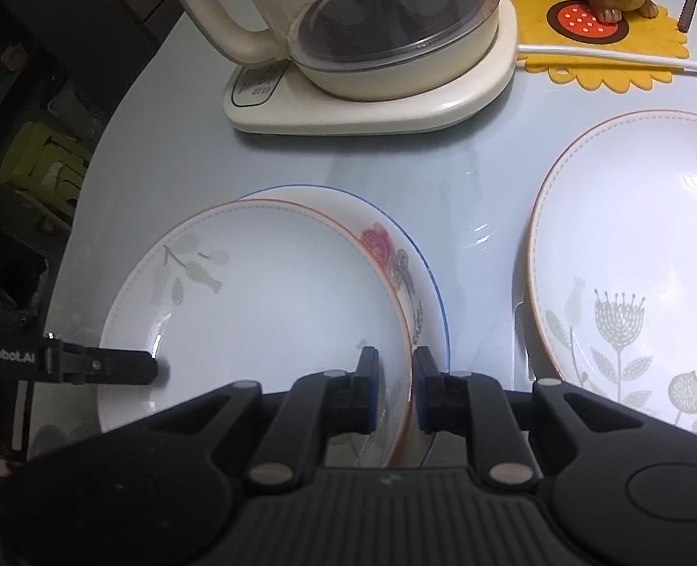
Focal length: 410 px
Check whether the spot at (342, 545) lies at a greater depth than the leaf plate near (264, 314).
No.
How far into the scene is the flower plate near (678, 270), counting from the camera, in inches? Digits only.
6.4
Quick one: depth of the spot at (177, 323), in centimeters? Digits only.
20.7
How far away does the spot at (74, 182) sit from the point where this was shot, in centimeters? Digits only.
126.0
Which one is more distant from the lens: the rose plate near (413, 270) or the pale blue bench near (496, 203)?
pale blue bench
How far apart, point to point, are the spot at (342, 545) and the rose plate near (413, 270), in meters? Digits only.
0.125
